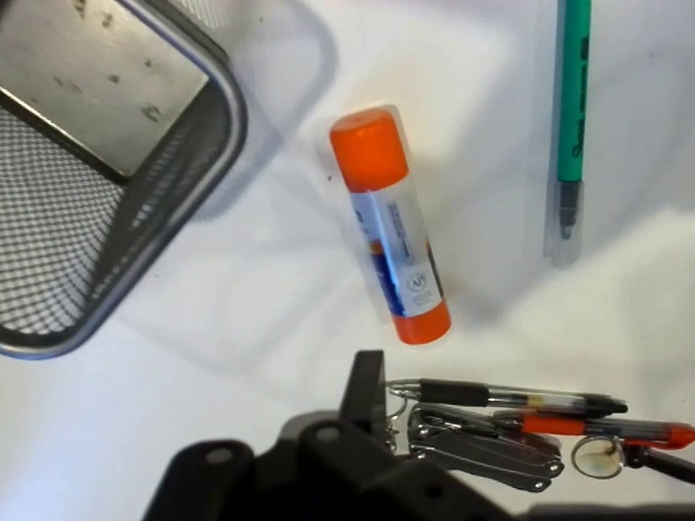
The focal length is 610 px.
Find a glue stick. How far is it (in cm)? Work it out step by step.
Location: (397, 240)
Edges: (363, 237), (421, 218)
Span in pixels = sqrt((421 - 363)**2 + (237 - 218)**2) = 61 px
True span ~ 2.6 cm
Distance = focal length * true span / span in pixels = 610 * 2.6 / 61 = 26.0 cm
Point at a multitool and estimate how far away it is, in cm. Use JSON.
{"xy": [484, 449], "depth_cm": 33.7}
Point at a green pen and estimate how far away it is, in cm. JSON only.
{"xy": [573, 100], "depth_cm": 25.6}
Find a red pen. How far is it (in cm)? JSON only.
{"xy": [605, 427], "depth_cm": 35.7}
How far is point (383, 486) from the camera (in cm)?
9.3
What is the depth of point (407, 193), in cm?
24.9
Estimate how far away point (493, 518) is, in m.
0.086
